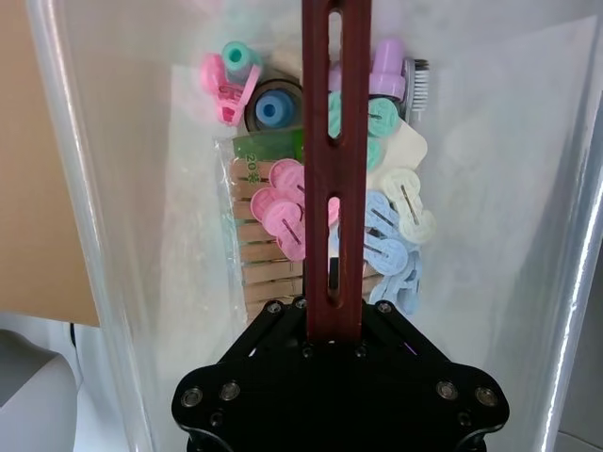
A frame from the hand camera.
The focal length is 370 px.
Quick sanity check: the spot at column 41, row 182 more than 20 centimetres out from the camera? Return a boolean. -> true
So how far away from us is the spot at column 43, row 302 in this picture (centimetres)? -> 38.1
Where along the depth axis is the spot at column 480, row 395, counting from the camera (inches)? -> 4.3
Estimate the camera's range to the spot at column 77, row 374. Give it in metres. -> 0.576
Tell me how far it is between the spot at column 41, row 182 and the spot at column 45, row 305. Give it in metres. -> 0.133
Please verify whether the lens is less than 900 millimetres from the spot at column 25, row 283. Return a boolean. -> true
